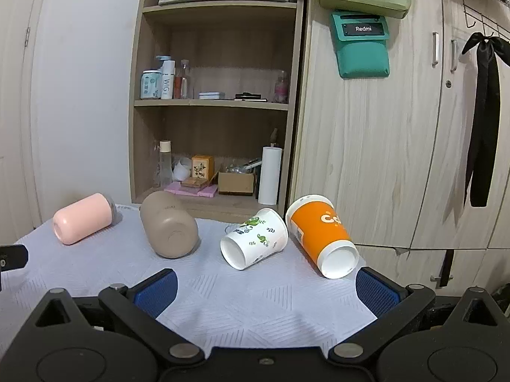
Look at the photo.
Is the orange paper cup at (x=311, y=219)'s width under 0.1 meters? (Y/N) Y
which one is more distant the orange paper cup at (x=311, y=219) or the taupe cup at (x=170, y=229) the orange paper cup
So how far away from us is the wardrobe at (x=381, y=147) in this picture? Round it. 0.67 meters
